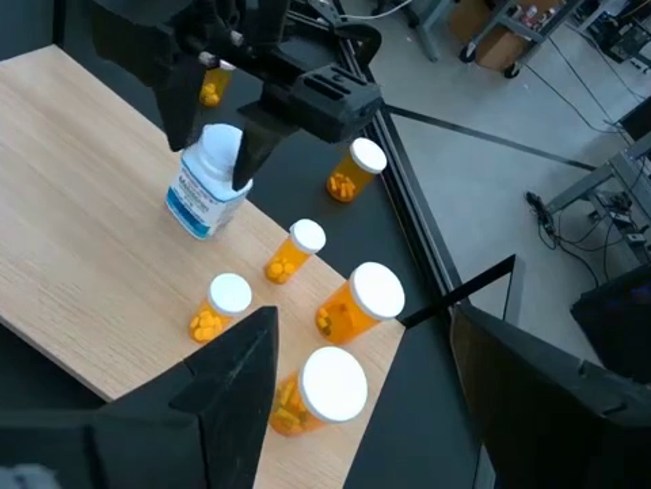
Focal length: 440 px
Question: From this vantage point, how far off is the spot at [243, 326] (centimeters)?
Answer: 9.1 centimeters

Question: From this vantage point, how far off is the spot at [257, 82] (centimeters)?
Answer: 57.0 centimeters

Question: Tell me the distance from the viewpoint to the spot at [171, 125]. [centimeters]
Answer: 29.2 centimeters

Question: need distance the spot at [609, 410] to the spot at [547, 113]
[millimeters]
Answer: 4293 millimeters

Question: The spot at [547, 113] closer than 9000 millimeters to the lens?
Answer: yes

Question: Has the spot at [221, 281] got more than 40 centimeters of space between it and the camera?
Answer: no

